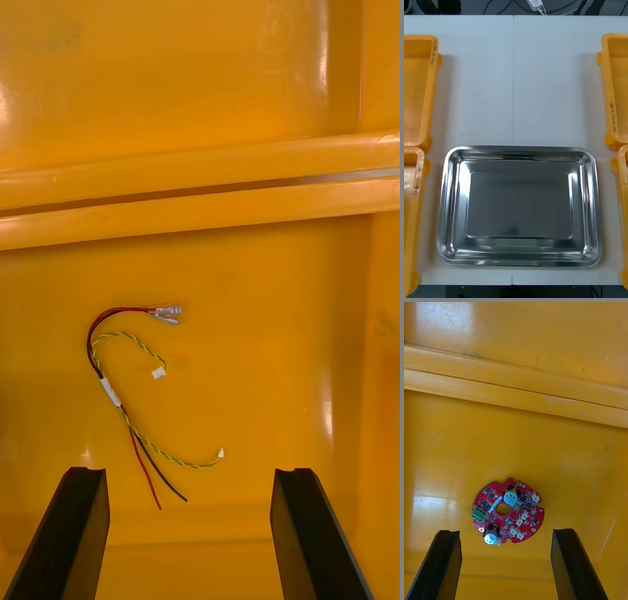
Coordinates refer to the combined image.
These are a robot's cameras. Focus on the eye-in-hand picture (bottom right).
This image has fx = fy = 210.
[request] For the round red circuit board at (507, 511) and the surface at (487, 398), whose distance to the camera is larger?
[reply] the round red circuit board at (507, 511)
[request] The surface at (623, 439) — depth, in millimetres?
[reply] roughly 255 millimeters
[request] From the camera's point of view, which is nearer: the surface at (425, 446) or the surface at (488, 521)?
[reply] the surface at (425, 446)
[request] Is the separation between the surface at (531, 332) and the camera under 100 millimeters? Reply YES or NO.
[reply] NO
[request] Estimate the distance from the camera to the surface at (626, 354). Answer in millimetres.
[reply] roughly 218 millimeters
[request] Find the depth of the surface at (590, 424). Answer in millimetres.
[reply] roughly 243 millimeters
